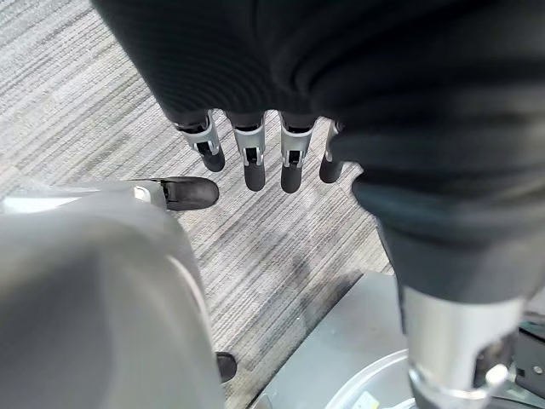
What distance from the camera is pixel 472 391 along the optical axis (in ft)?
0.248

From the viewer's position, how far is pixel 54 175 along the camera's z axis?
17.47 inches

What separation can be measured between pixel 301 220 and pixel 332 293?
0.184 m

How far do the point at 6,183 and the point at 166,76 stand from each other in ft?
1.750

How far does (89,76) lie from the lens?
1.493 feet

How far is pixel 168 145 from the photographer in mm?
496

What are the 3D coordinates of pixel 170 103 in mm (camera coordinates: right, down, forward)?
(-36, -39, 90)

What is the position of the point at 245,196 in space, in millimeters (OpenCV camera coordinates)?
(-66, -48, 539)

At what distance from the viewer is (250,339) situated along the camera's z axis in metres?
0.552

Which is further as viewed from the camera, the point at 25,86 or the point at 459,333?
the point at 25,86

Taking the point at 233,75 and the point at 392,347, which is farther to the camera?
the point at 392,347

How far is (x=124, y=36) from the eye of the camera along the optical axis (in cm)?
6.7

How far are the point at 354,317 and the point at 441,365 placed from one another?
472 millimetres

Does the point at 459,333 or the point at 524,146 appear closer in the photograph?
the point at 524,146

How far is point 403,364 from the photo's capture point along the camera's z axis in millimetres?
391

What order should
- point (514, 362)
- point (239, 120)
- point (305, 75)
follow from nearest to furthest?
1. point (305, 75)
2. point (239, 120)
3. point (514, 362)

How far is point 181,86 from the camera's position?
0.081m

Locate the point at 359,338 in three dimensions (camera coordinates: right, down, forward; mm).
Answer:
(145, 210, 468)

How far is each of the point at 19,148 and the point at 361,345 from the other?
655 mm

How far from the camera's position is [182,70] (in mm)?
75

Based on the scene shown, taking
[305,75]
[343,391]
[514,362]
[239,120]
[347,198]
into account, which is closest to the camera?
[305,75]

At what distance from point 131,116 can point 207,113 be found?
45.6cm

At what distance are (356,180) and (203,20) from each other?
54 millimetres
